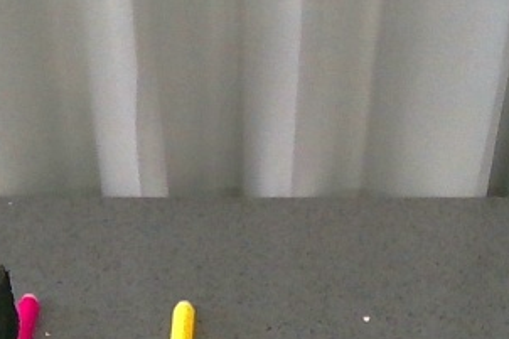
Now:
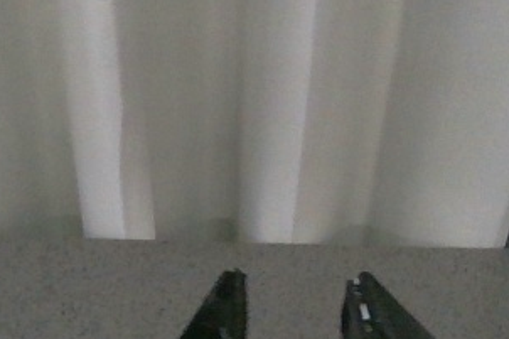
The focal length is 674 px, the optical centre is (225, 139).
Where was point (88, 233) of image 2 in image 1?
[107, 192]
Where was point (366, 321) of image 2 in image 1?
on the gripper
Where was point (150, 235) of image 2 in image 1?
[164, 192]
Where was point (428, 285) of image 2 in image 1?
[415, 227]
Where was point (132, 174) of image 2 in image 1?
[146, 135]
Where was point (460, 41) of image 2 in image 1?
[432, 3]
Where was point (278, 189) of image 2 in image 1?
[278, 145]
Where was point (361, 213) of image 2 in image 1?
[354, 171]
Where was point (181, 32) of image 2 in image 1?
[187, 5]
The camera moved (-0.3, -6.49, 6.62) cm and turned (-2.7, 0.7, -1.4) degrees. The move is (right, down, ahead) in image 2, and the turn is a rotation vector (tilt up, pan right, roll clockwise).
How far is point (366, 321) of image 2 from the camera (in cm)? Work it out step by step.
In image 1: it moves with the camera, so can't triangulate
Depth by eye ≈ 8.5 cm
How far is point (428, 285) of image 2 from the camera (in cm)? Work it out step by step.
In image 1: (415, 227)
Lens distortion: small
With the camera's turn undone = (415, 227) rotated by (2.7, -0.7, 1.4) degrees = (403, 199)
Parallax in y = 199 - 285 = -86 px
Pixels from centre = 199 - 139 = 60 px
Depth = (focal length * move down - pixels from centre * move ahead) / parallax = (674 * (-6.49) - 60 * 6.62) / (-86) = (-4374.26 - 397.2) / (-86) = -4771.46 / (-86) = 55.5 cm
